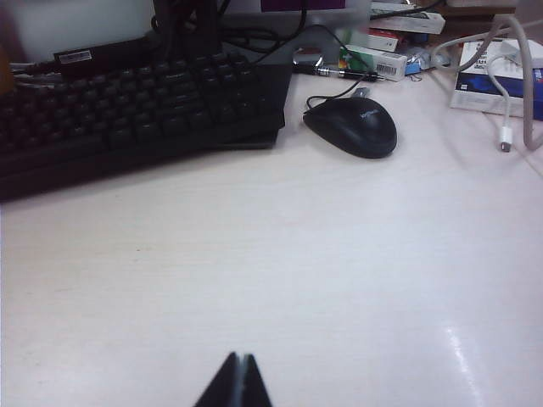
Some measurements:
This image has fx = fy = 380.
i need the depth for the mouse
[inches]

14.2

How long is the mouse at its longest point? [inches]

3.5

